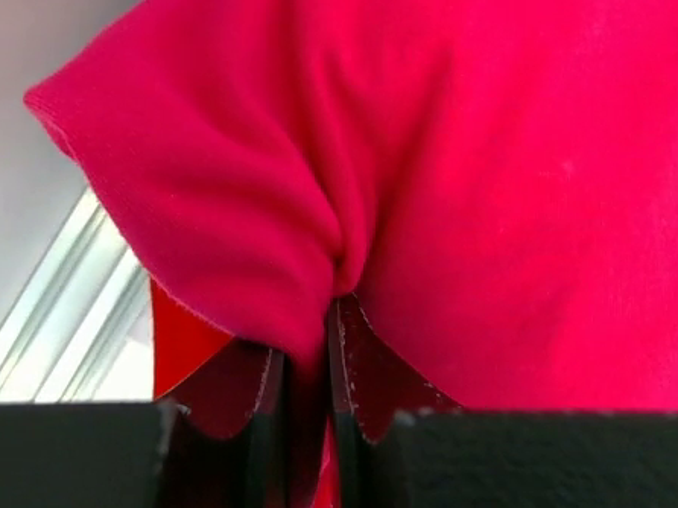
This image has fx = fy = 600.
camera depth of pixel (582, 29): 17 cm
farther object (pixel (669, 460) | pixel (508, 146)): pixel (508, 146)
distance from pixel (573, 143) to pixel (508, 146): 2 cm
range to pixel (190, 61): 13 cm
3D distance between pixel (549, 282) and pixel (204, 72): 10 cm
depth reading for pixel (204, 72): 13 cm
pixel (573, 143) distance from viewpoint: 17 cm
